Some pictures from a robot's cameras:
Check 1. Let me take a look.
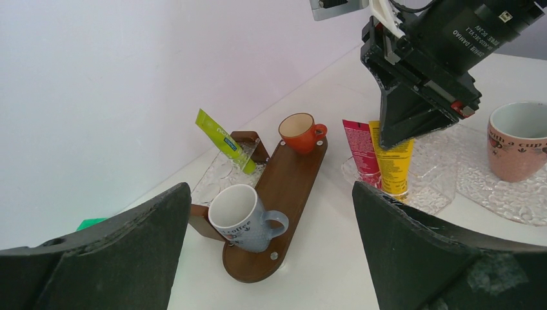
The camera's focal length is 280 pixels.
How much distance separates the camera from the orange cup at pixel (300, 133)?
The orange cup at pixel (300, 133) sits about 0.491 meters away.
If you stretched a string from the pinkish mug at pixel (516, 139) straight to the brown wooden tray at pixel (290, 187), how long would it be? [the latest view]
approx 0.300 meters
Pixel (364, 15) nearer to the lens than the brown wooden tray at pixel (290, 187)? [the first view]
No
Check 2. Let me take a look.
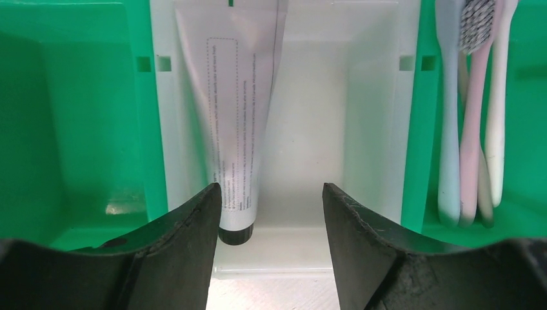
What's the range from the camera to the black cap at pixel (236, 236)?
I'd estimate 0.193 meters.
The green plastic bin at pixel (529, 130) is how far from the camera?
It's about 0.191 meters away.
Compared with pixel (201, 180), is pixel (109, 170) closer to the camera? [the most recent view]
No
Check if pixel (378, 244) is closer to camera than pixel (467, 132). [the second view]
Yes
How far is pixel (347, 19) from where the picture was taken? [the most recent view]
Approximately 0.147 meters.
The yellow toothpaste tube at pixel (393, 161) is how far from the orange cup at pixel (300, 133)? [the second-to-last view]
Around 0.215 meters, point to point.
